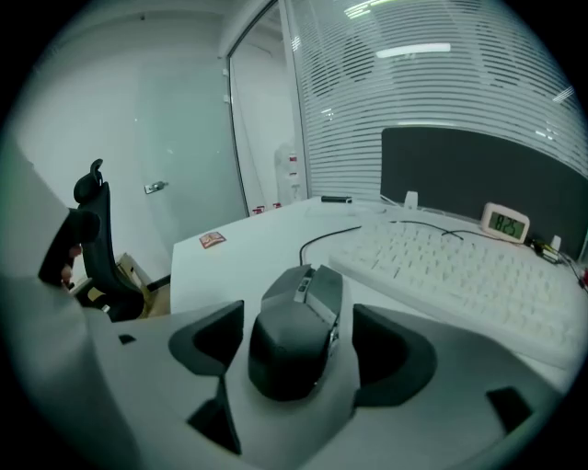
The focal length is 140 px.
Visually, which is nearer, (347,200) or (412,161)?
(412,161)

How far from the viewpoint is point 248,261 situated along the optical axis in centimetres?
21.0

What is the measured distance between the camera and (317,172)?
0.629 meters

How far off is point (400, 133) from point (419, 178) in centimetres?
14.4

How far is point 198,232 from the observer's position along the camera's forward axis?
121.5 centimetres

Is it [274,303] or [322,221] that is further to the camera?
[322,221]

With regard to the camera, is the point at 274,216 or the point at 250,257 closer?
the point at 250,257

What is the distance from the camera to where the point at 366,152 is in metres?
0.434

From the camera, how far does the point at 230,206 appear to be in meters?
1.331

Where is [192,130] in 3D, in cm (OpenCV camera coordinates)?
(-91.6, -94.8, 91.6)

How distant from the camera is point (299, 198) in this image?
1.873 m

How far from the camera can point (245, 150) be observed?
1427 mm

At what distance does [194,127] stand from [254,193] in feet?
3.162

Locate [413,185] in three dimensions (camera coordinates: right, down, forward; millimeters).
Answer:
(356, -149, 324)

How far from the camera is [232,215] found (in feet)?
4.494

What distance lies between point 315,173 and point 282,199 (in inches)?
51.21

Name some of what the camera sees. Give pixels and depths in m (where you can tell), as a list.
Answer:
- keyboard (478, 284)
- mouse (297, 329): 0.078 m
